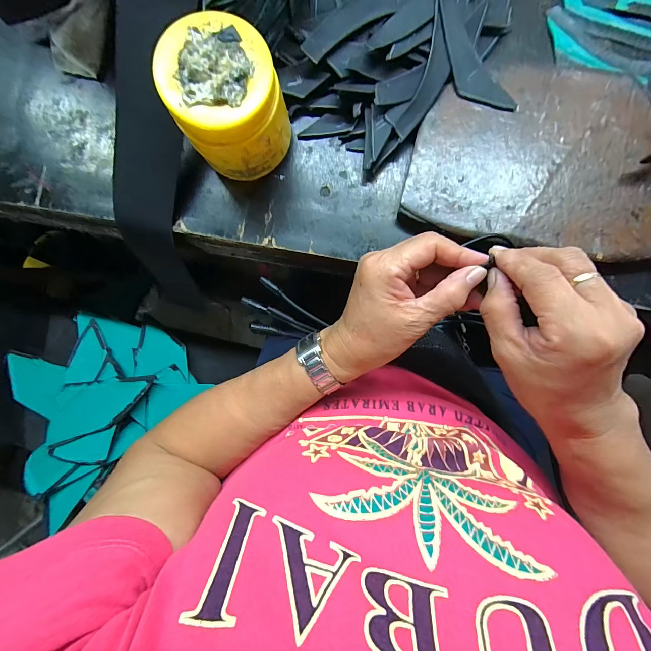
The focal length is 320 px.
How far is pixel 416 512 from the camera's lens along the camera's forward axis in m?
0.173

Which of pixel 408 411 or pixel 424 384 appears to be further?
pixel 424 384

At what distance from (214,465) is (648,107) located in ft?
1.668

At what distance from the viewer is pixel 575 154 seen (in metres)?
0.299

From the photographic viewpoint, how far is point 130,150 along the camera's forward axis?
0.335 metres

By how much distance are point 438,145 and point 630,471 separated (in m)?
0.299

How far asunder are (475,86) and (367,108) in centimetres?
10.3

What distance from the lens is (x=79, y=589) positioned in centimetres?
14.1

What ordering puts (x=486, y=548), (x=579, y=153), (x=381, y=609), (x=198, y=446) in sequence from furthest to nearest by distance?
(x=579, y=153)
(x=198, y=446)
(x=486, y=548)
(x=381, y=609)

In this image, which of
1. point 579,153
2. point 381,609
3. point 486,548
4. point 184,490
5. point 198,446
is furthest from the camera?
point 579,153

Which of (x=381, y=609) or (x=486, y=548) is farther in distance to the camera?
(x=486, y=548)

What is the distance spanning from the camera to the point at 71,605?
0.136 metres

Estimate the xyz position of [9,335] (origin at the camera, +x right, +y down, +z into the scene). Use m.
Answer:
(-0.628, 0.019, 0.636)

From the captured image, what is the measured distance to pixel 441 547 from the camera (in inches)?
6.34

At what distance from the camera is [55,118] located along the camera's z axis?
356 mm

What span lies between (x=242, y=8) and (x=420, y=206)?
0.230 metres

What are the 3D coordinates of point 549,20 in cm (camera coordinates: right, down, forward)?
(22.6, -30.6, 32.0)

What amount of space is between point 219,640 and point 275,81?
1.137 feet

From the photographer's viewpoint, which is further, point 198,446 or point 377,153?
point 377,153

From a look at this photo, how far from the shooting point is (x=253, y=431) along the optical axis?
0.277 meters

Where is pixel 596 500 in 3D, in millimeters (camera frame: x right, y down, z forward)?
(189, 122, 225)

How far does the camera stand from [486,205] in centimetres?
30.4

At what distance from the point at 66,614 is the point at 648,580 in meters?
0.334
